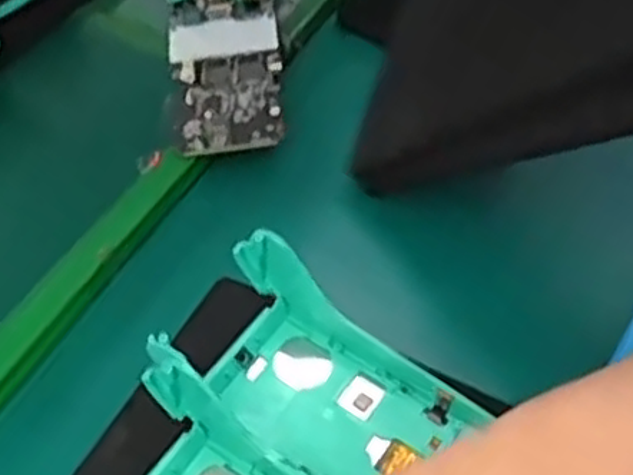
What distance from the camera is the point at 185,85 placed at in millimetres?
535

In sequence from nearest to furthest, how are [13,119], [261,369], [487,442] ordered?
[487,442]
[261,369]
[13,119]

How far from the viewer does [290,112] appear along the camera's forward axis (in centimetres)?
51.6

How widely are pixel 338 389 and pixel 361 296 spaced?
10.6cm

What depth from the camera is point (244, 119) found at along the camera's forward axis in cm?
51.3

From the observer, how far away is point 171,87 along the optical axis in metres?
0.54

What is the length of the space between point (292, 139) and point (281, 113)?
1.8 centimetres

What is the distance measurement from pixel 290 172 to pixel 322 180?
0.02 m

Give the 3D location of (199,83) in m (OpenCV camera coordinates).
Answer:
(-0.071, -0.092, 0.533)

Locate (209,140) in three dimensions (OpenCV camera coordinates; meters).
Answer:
(-0.062, -0.055, 0.508)

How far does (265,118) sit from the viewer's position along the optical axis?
0.51 m

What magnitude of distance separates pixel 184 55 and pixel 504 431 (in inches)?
13.91

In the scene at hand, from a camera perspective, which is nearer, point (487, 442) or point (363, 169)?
point (487, 442)

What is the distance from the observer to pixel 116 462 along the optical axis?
392mm

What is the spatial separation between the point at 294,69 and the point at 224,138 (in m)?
0.07

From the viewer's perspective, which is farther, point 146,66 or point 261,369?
point 146,66

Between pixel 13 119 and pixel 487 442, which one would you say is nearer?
pixel 487 442

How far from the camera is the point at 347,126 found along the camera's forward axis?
1.674 ft

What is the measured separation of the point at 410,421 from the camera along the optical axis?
1.329 ft

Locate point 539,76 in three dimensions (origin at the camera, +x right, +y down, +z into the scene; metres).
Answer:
(0.091, -0.066, 0.373)

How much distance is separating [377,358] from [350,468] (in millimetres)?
57

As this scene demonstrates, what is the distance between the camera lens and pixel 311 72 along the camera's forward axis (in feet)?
1.75

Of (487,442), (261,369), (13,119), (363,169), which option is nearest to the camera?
(487,442)
